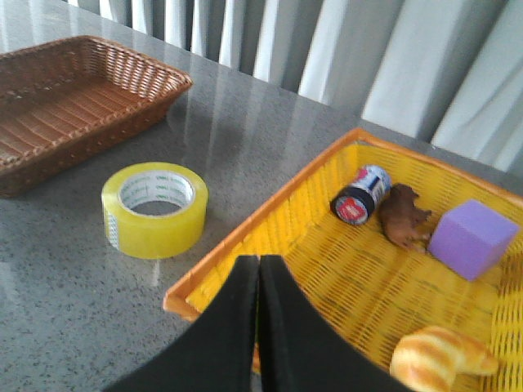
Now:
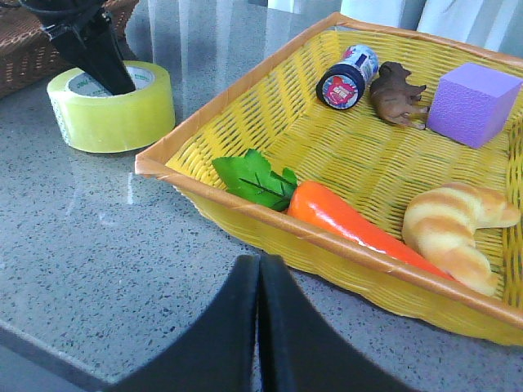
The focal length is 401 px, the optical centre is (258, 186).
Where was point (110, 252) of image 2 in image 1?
[128, 357]
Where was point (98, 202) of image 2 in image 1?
[123, 301]
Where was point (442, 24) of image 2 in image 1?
[458, 137]
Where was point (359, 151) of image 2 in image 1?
[361, 271]
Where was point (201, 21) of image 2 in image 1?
[234, 106]
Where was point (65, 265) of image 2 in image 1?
[89, 367]
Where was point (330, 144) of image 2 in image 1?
[336, 260]
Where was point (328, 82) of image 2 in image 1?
[341, 200]
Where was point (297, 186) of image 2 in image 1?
hidden
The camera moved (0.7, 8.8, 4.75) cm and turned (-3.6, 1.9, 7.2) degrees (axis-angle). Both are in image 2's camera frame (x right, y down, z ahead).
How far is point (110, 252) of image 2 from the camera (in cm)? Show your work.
In image 1: (128, 357)
Lens distortion: small
With the camera's turn undone = (128, 357) rotated by (3.6, -1.9, -7.2) degrees = (137, 345)
Disparity in y = 345 - 252 = 93 px
Pixels from centre = 345 - 186 = 159 px
Depth = (focal length · move down - pixels from centre · move ahead) / disparity = (401 · 8.8 - 159 · 4.75) / 93 = (3528.8 - 755.25) / 93 = 2773.55 / 93 = 29.8 cm
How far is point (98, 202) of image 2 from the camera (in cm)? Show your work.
In image 1: (123, 301)
Lens distortion: small
With the camera's turn undone = (123, 301) rotated by (3.6, -1.9, -7.2) degrees = (124, 292)
Disparity in y = 292 - 202 = 90 px
Pixels from centre = 292 - 186 = 106 px
Depth = (focal length · move down - pixels from centre · move ahead) / disparity = (401 · 8.8 - 106 · 4.75) / 90 = (3528.8 - 503.5) / 90 = 3025.3 / 90 = 33.6 cm
